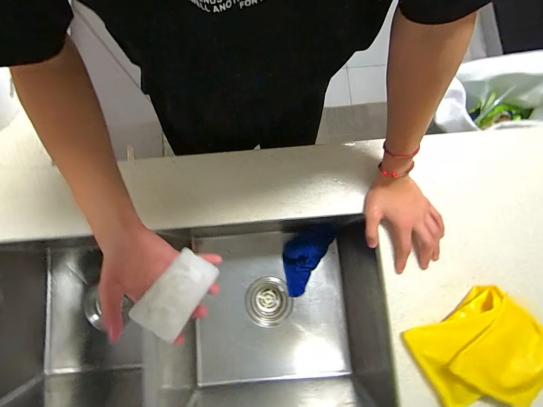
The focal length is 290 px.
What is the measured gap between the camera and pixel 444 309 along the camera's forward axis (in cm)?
45.8

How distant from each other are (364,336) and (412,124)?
1.397ft

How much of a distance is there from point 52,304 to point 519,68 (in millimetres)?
1174

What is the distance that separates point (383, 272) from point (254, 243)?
0.311 metres

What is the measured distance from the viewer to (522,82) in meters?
0.638

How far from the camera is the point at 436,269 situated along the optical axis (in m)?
0.473

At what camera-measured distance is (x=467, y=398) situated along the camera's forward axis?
426 millimetres

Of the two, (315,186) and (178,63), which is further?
(315,186)

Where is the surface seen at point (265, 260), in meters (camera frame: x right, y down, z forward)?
(-0.016, 0.136, 0.682)

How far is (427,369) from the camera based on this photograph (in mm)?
445

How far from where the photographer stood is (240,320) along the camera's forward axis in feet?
2.174

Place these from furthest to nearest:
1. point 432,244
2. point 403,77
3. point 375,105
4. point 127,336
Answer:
point 375,105
point 127,336
point 432,244
point 403,77

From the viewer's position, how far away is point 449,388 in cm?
43.7

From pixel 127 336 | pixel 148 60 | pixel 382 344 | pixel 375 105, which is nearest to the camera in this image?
pixel 148 60

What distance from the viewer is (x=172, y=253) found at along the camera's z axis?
0.381 meters

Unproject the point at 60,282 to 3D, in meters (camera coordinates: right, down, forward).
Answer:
(-0.488, 0.183, 0.646)

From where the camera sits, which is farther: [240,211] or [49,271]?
[49,271]

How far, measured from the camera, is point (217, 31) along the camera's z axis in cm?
37.1

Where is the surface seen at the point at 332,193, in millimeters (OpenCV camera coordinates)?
(101, -17, 485)

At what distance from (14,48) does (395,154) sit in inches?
17.68

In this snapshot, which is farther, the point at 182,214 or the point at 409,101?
the point at 182,214

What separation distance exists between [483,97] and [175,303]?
747mm

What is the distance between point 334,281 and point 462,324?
26.1 cm
